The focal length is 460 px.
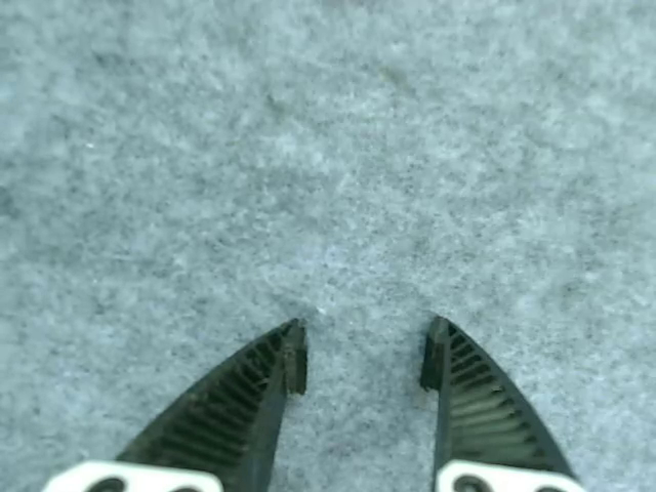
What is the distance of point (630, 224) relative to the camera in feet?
0.407

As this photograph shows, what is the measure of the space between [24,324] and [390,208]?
3.66 inches

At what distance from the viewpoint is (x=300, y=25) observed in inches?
4.34

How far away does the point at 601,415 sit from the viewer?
0.128 m

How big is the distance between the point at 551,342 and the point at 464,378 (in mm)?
43

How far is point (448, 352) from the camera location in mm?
103

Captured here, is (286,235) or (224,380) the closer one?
(224,380)

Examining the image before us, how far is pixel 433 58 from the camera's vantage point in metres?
0.115

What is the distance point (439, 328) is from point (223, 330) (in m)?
0.053

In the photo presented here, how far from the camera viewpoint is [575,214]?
0.401 ft

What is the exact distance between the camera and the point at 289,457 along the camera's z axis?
0.395 ft

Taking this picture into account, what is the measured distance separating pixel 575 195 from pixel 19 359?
0.145 m

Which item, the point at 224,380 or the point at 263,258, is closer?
the point at 224,380

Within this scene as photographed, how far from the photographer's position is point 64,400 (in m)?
0.114

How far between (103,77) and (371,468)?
0.387ft

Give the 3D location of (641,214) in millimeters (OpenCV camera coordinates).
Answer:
(80, -8, 124)

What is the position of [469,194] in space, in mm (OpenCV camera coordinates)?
(33, -13, 119)

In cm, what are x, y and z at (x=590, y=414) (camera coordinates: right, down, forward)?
(6.9, 4.6, 12.8)

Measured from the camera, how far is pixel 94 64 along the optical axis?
0.107 m
